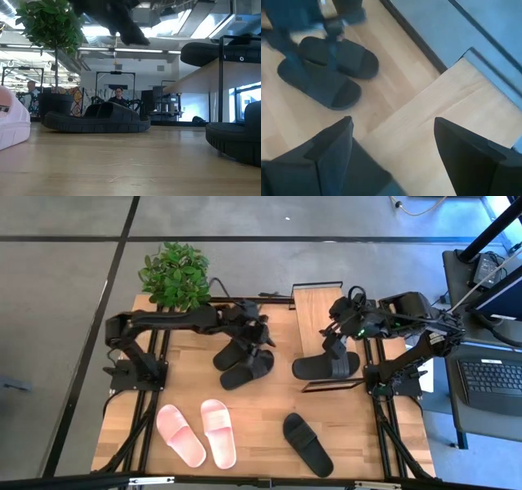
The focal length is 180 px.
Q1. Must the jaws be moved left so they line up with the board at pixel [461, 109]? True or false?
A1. false

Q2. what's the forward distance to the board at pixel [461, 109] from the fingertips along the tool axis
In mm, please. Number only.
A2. 237

